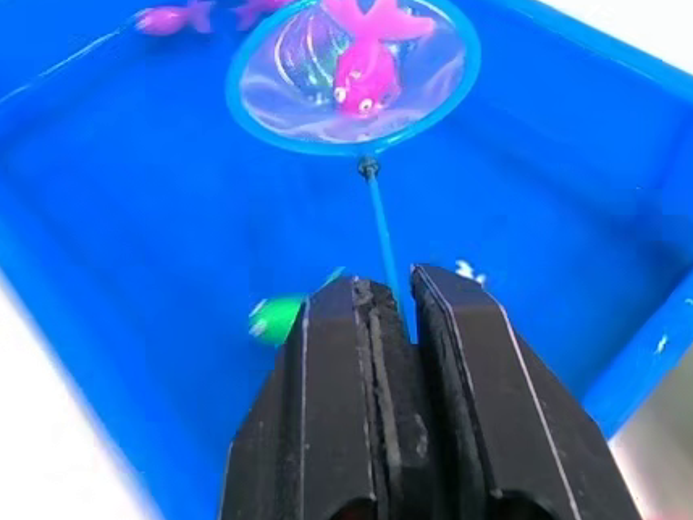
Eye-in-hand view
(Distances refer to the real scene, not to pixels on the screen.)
how far between point (273, 233) and point (582, 262) -> 11.0 centimeters.
If I drew a straight line from point (92, 349) to point (482, 301), how long would it be? -> 13.3 centimeters.
Of the two, point (107, 473) and point (92, 349), which is closest to the camera? -> Point (92, 349).
